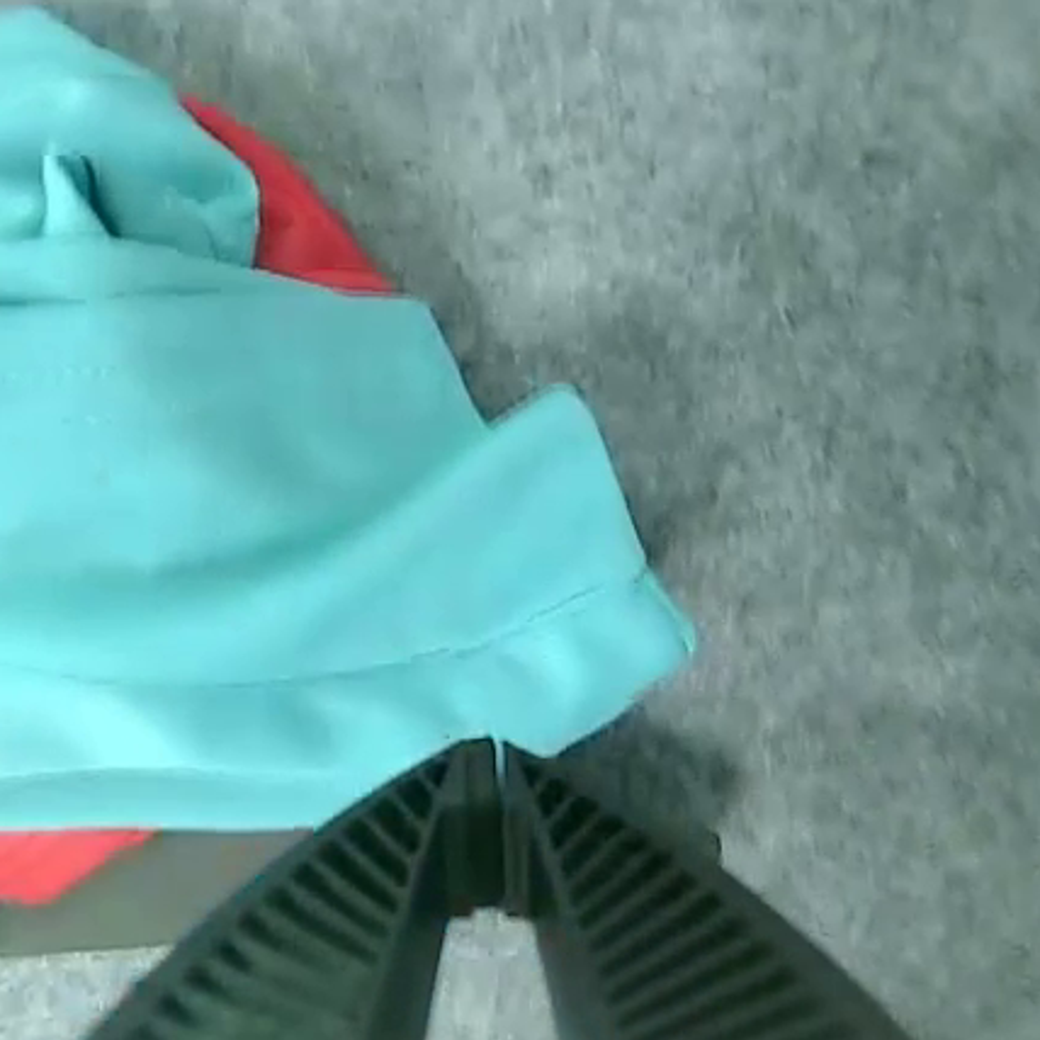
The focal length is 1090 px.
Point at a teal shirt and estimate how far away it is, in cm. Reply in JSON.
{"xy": [154, 535], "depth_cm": 16.4}
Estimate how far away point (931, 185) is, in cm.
23.9
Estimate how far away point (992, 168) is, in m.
0.238
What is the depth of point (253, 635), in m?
0.170
